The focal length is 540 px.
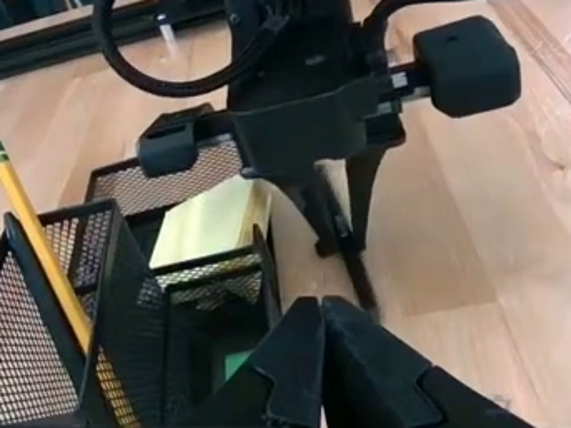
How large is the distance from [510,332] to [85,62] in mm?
542

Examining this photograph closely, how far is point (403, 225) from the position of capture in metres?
0.319

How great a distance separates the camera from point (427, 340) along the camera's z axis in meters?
0.261

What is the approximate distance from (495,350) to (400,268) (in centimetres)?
6.6

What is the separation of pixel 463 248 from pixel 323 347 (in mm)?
230

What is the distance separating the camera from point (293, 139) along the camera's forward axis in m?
0.214

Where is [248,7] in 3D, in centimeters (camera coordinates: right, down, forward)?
(-1.6, -9.0, 23.6)

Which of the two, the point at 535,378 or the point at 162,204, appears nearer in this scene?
the point at 535,378

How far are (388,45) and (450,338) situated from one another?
30.2 centimetres

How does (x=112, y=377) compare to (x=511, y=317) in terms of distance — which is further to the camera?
(x=511, y=317)

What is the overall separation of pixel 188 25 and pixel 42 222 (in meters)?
0.435

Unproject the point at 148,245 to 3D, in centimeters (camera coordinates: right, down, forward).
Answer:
(-8.9, 2.1, 34.8)

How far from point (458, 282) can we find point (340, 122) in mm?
123

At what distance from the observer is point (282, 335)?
8.5 centimetres

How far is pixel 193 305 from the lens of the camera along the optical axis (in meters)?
0.282

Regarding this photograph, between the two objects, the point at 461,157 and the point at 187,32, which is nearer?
the point at 461,157

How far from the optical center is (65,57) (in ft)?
2.071

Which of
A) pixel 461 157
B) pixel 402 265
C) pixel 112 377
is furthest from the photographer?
pixel 461 157

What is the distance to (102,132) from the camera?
0.488 metres

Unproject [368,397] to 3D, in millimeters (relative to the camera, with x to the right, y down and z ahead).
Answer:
(11, 24, 70)

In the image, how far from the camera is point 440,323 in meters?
0.266

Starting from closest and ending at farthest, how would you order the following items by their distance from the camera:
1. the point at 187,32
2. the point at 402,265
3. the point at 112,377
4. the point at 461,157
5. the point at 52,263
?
the point at 112,377 → the point at 52,263 → the point at 402,265 → the point at 461,157 → the point at 187,32

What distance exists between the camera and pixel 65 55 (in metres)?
0.631
